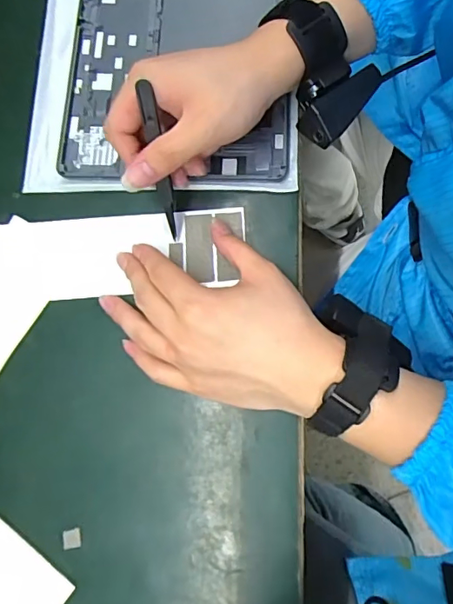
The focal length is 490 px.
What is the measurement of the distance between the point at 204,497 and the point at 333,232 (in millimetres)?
722

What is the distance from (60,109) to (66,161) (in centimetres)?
4.4

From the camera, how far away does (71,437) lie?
36.5 centimetres

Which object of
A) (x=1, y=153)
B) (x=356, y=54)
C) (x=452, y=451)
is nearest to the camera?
(x=452, y=451)

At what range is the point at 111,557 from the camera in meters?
0.354

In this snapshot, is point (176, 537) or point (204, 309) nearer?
point (204, 309)

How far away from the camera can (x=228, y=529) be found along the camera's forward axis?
34.2cm

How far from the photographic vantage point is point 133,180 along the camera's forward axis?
0.301 metres

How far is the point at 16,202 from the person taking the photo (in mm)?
381

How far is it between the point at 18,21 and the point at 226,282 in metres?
0.275

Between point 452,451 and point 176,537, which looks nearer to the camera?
point 452,451

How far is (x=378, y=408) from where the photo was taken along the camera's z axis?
0.981ft

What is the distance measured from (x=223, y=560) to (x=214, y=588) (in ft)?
0.050

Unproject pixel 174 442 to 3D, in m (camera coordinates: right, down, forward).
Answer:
(-0.030, 0.089, 0.353)

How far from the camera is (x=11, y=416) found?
1.229ft

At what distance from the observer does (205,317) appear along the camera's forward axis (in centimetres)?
30.1

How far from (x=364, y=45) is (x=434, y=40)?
0.062 metres

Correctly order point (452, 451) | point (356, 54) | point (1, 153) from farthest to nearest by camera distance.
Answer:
point (1, 153) → point (356, 54) → point (452, 451)

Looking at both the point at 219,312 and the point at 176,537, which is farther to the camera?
the point at 176,537

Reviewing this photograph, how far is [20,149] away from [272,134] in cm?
19.3

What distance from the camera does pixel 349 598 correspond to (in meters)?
0.526

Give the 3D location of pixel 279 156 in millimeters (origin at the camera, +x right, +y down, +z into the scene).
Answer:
(41, -111, 354)

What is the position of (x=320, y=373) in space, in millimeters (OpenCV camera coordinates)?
(58, 40, 295)
